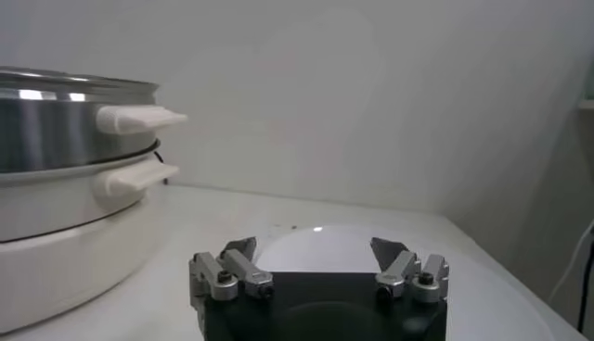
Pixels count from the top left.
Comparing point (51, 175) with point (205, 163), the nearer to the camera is point (51, 175).
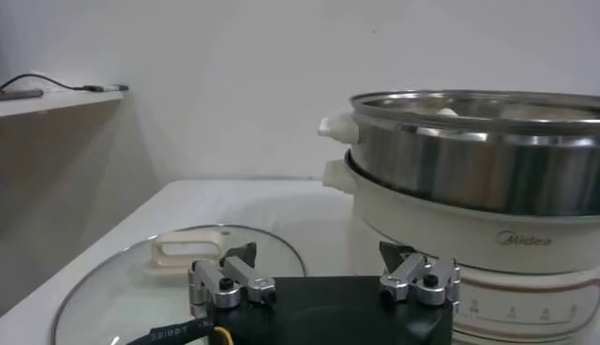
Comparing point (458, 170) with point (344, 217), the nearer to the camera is point (458, 170).
